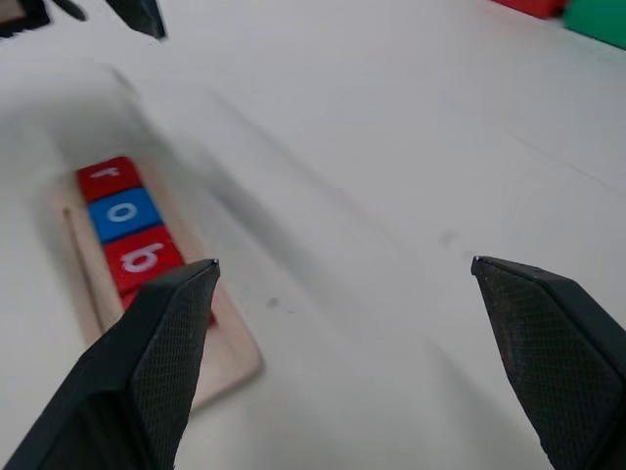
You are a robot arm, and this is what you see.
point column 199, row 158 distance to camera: 10.1 inches.
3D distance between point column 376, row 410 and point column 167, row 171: 7.3 inches.
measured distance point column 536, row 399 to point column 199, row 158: 9.1 inches.
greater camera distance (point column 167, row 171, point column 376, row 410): Point column 167, row 171.
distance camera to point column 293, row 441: 5.7 inches.
